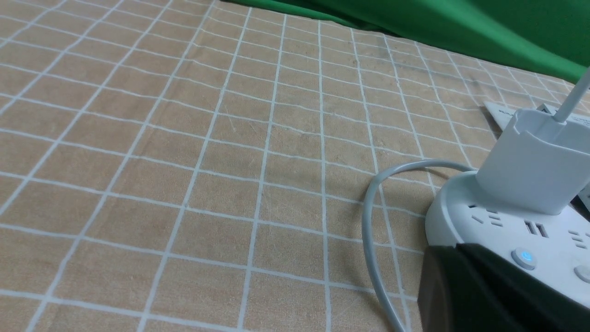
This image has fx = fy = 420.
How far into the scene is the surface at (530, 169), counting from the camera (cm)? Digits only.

28.9

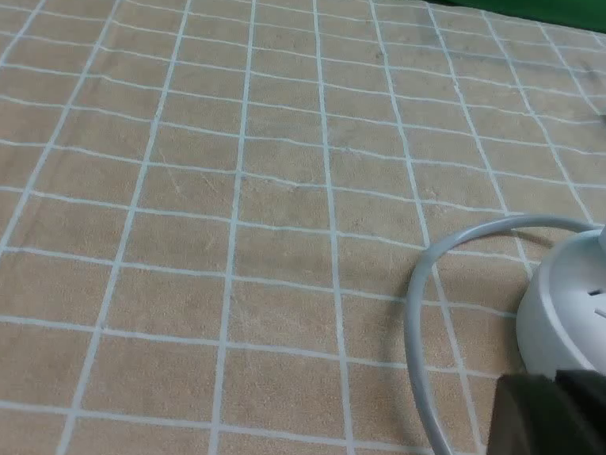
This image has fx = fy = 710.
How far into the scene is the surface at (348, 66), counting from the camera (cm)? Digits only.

50.4

